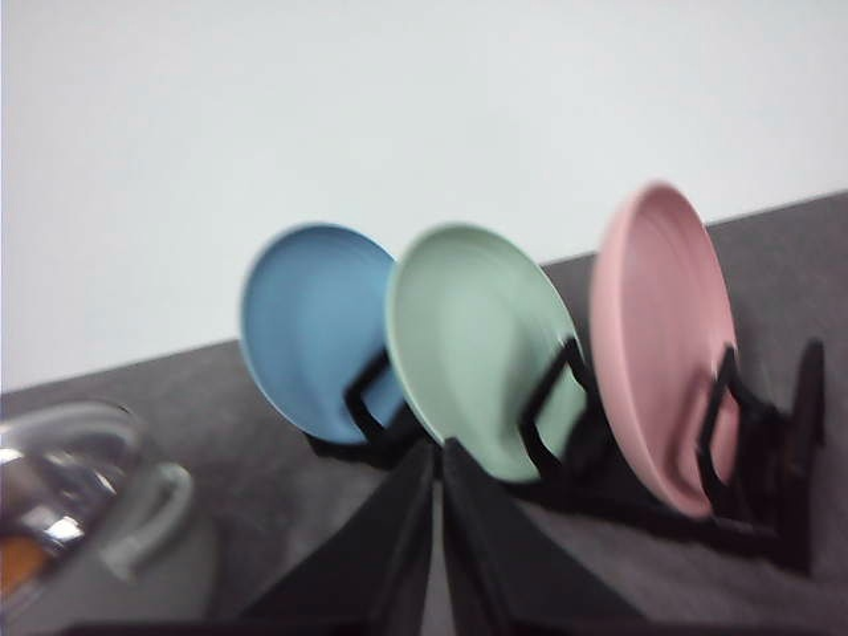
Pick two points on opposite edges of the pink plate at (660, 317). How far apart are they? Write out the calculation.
True span ≈ 18.5 cm
Edges: (657, 183), (668, 502)
Span in the image = √((668 - 657)² + (502 - 183)²) = 319 px
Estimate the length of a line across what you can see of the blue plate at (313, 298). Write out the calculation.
True span ≈ 18.7 cm
Edges: (300, 428), (324, 224)
Span in the image = √((324 - 300)² + (428 - 224)²) = 205 px
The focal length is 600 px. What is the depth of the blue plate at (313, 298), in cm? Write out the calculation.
Depth = focal length × true span / span in the image = 600 × 18.7 / 205 = 54.7 cm
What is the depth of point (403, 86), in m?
0.69
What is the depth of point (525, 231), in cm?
76.1
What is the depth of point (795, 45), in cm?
63.1
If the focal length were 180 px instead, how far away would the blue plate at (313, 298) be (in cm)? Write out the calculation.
Depth = focal length × true span / span in the image = 180 × 18.7 / 205 = 16.4 cm
